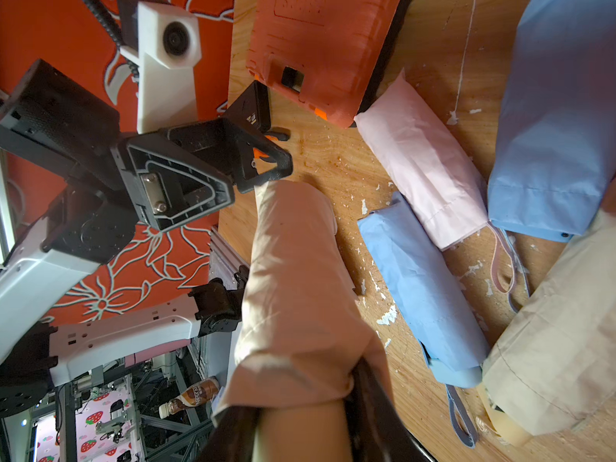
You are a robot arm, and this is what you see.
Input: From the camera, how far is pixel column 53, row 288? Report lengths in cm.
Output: 28.4
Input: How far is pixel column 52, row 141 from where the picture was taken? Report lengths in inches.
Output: 8.6
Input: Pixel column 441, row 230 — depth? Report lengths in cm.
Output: 24.4
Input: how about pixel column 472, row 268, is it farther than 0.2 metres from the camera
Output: Yep
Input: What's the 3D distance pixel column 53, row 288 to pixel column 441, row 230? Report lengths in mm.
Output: 409
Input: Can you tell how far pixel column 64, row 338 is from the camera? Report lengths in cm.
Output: 36.6
